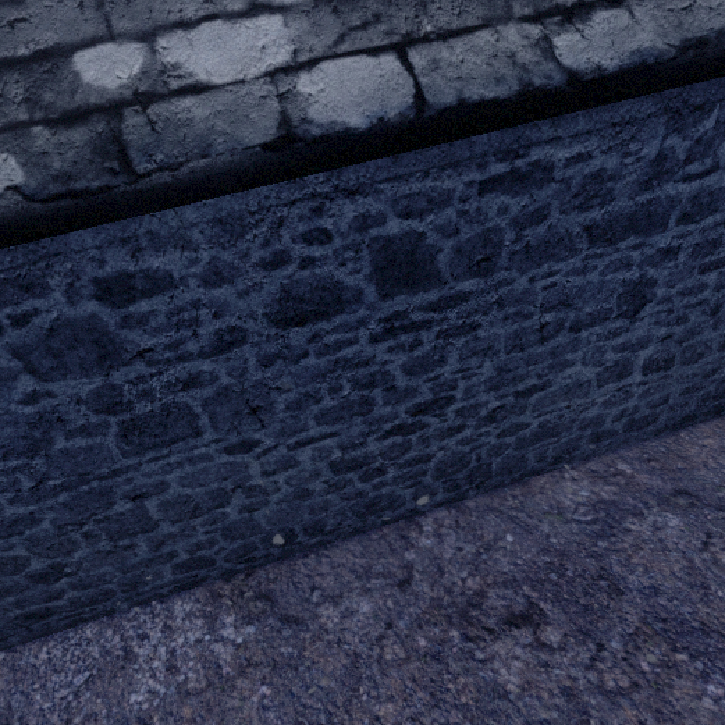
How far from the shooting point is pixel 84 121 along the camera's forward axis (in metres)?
1.75

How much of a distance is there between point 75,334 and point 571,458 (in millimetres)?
3701

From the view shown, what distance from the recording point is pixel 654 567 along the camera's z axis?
3.08 meters

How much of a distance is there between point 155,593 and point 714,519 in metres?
4.13

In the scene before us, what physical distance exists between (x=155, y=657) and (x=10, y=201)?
296 cm

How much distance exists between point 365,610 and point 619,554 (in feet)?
5.95

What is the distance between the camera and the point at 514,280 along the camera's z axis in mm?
2711

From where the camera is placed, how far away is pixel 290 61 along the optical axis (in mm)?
1916

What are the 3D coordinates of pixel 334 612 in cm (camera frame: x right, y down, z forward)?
(-20, 175, 307)

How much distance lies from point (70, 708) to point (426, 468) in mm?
2859

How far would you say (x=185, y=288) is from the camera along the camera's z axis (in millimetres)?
2168

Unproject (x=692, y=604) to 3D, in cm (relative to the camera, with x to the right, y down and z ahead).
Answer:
(204, 151, 286)

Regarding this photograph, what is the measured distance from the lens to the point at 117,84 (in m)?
1.82

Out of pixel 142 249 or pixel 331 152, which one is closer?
pixel 331 152

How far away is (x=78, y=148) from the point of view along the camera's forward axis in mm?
1714

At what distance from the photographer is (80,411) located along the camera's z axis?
2.33 m

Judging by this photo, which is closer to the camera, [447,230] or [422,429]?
[447,230]

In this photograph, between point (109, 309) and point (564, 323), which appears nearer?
point (109, 309)

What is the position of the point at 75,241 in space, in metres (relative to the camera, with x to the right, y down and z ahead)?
(-1.30, -0.54, 1.95)

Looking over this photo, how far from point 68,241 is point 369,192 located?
1403 mm

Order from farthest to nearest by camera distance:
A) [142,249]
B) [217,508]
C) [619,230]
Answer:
[217,508], [619,230], [142,249]

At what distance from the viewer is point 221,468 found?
9.23 ft

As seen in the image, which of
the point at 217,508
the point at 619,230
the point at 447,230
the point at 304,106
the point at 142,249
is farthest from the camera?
the point at 217,508
